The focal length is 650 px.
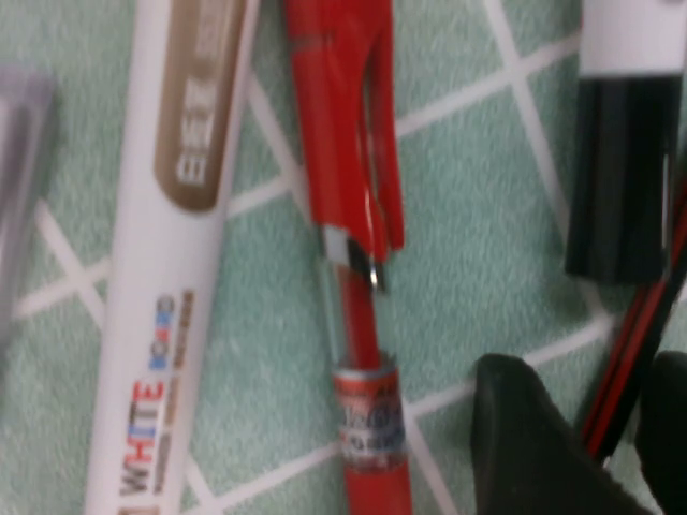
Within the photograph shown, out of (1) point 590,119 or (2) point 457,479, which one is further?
(2) point 457,479

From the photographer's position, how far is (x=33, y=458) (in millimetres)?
112

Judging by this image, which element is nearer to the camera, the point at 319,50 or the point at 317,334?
the point at 319,50

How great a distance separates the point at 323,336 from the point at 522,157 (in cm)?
4.4

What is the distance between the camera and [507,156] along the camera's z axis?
0.10 m

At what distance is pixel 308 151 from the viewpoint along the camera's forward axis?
97mm

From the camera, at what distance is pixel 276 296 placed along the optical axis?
0.11 meters

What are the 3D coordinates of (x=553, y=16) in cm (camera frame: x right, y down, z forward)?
(3.3, -3.8, 10.0)

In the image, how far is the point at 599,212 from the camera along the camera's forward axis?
0.329 feet

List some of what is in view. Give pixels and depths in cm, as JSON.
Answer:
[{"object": "pen", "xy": [632, 337], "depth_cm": 11.2}]

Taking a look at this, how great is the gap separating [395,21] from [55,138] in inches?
2.15

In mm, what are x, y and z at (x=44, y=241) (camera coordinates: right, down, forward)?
(-46, -4, 103)

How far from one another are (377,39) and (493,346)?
54 mm

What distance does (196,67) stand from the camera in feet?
0.29

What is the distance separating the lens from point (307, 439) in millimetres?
118

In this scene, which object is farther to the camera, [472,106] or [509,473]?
[472,106]

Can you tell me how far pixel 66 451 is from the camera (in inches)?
4.44

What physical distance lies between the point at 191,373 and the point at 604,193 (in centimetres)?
7.0
